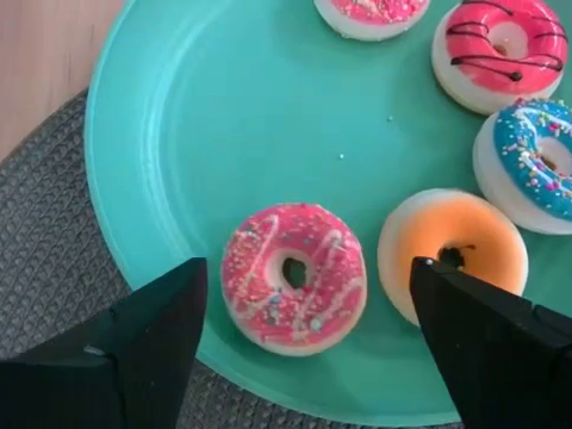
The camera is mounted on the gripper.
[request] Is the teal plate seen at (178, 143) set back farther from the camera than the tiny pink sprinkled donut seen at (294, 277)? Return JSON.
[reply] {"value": true}
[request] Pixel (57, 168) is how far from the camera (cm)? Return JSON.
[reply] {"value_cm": 15.3}
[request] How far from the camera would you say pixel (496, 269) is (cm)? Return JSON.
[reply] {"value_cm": 12.4}
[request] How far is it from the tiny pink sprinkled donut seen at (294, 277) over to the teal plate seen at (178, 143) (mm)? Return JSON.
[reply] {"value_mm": 71}
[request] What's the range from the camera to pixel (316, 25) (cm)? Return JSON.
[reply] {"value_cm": 16.7}
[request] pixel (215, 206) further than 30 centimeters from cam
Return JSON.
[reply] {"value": false}
